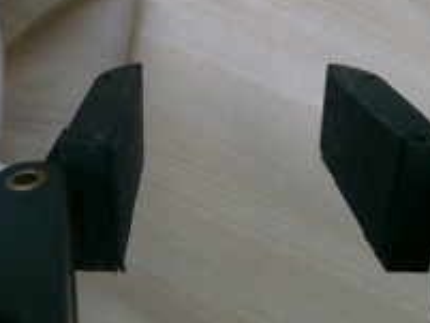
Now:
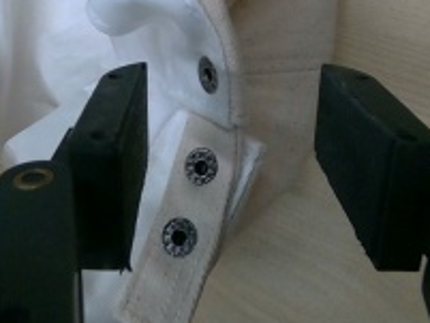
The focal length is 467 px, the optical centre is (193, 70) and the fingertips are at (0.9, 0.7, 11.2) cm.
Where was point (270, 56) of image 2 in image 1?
[47, 106]
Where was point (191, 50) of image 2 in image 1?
out of view
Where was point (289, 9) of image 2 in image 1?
[74, 66]
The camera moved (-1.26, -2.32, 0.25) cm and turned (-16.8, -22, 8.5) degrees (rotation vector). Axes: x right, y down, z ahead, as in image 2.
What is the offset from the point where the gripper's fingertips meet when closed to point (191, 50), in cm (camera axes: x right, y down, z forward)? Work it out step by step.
Same point in image 1: out of view, so can't triangulate
Depth ≈ 9.9 cm
Right of the camera = (x − centre x) × depth / focal length = (191 − 193) × 9.9 / 467 = 0.0 cm
Down from the camera = (y − centre y) × depth / focal length = (50 − 70) × 9.9 / 467 = -0.4 cm
From the fingertips = (right, down, depth) − fingertips = (0.0, -0.4, 9.9) − (0.9, 0.7, 11.2) = (-0.9, -1.1, -1.3) cm
Between the fingers? maybe
